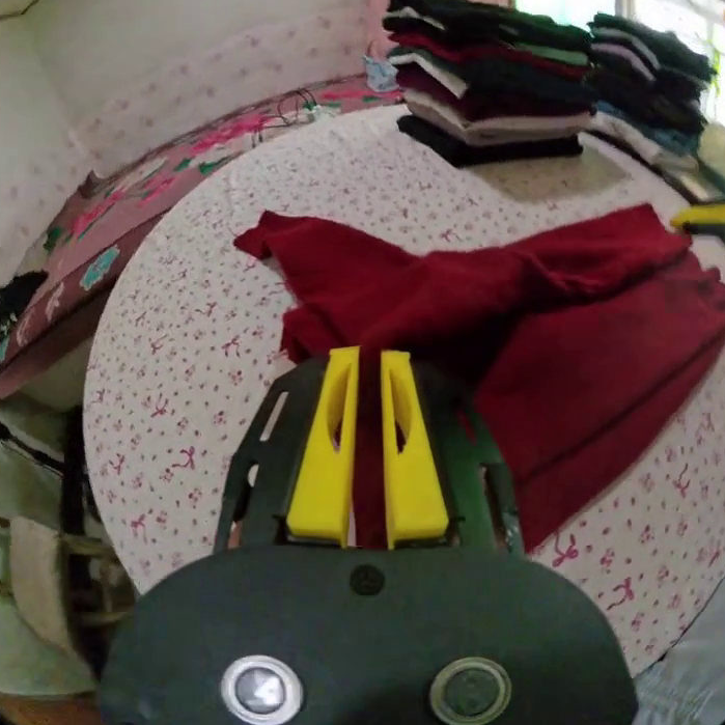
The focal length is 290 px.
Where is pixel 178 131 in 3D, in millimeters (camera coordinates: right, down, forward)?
(-1583, -1941, 1707)

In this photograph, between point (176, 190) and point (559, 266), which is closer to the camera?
point (559, 266)

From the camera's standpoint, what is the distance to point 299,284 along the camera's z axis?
0.351 m

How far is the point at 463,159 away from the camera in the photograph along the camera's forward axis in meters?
0.467

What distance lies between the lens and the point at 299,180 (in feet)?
1.775

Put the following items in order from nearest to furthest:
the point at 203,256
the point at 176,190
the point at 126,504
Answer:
the point at 126,504 → the point at 203,256 → the point at 176,190

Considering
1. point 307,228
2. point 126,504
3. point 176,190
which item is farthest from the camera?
point 176,190

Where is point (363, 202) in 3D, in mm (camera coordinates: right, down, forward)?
(1, -272, 455)

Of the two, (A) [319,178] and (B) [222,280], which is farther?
(A) [319,178]

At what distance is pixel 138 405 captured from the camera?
0.324 m

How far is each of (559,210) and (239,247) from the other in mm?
550

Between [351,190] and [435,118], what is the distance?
272 millimetres

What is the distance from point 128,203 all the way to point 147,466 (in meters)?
1.481

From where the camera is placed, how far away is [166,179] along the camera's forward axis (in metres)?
1.048

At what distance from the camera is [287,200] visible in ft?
1.652

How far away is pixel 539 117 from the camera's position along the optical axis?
0.388 metres

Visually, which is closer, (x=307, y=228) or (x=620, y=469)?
(x=620, y=469)

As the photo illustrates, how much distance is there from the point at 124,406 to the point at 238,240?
1.043 feet

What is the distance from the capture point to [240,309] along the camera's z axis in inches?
14.72

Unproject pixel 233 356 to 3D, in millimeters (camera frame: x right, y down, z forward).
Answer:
(-157, -7, 336)

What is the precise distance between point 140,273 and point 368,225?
0.476m

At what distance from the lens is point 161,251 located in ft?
1.675

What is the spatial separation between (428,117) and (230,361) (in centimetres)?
65.1
